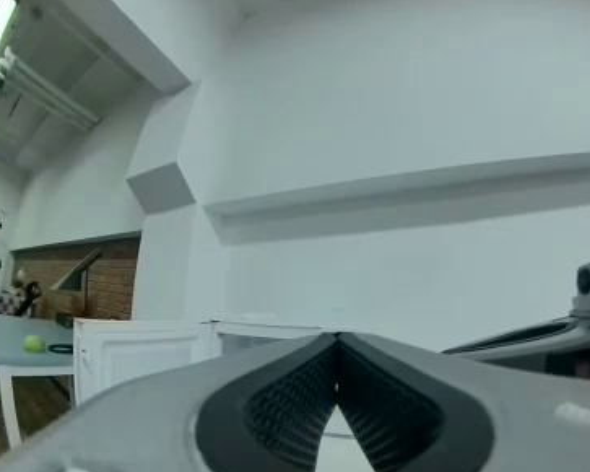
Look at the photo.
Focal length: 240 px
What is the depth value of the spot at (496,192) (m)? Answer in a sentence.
The camera sees the spot at (496,192) at a depth of 0.736 meters.
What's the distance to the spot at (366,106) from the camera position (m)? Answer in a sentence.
The photo places the spot at (366,106) at a depth of 0.887 meters.
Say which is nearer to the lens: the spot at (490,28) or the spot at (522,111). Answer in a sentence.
The nearer to the camera, of the spot at (490,28) and the spot at (522,111), is the spot at (522,111).
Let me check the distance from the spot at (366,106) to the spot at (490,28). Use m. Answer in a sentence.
The actual distance between the spot at (366,106) and the spot at (490,28) is close to 0.823 meters.
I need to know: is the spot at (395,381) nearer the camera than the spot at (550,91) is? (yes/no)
yes
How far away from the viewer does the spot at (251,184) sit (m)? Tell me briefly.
The spot at (251,184) sits 1.028 meters from the camera.
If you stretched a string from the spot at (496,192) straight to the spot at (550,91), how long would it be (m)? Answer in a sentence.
Going straight from the spot at (496,192) to the spot at (550,91) covers 0.505 meters.
